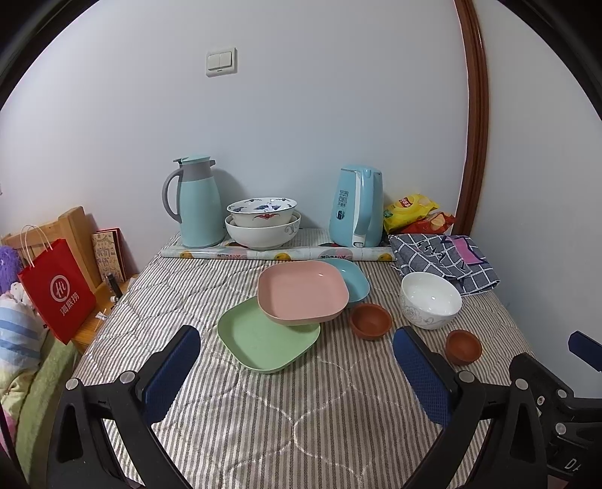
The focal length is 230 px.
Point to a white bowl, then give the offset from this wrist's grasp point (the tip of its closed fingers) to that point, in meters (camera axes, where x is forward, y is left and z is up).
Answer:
(430, 299), offset (0.264, -0.258, -0.039)

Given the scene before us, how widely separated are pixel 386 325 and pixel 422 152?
1.857 ft

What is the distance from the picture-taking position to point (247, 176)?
0.635m

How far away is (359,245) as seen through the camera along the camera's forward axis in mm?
554

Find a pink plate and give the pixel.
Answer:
(302, 293)

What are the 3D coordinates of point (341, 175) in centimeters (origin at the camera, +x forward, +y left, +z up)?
(55.0, -10.9, 21.7)

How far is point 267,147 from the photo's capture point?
592 millimetres

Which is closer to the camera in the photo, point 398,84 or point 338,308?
point 338,308

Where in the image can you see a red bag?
(57, 290)

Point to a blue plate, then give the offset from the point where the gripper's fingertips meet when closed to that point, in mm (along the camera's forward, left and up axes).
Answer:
(352, 278), offset (344, -114, 0)

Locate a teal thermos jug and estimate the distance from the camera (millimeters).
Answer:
[198,201], 538 millimeters

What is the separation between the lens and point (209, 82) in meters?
0.473

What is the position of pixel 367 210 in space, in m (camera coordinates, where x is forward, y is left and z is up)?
(0.473, -0.149, 0.109)

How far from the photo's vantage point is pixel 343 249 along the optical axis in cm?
53.9

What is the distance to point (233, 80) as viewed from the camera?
47.9 centimetres

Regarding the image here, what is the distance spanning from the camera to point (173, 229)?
708 mm

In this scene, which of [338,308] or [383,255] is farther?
[383,255]

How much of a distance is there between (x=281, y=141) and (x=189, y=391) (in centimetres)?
61.9

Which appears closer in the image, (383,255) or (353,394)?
(353,394)

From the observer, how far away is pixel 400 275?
494 millimetres

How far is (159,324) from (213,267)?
20.0 cm

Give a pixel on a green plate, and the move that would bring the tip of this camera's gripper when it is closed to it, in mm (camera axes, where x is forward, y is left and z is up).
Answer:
[265, 339], offset (220, 50, -88)

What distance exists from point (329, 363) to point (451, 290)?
10.65 inches
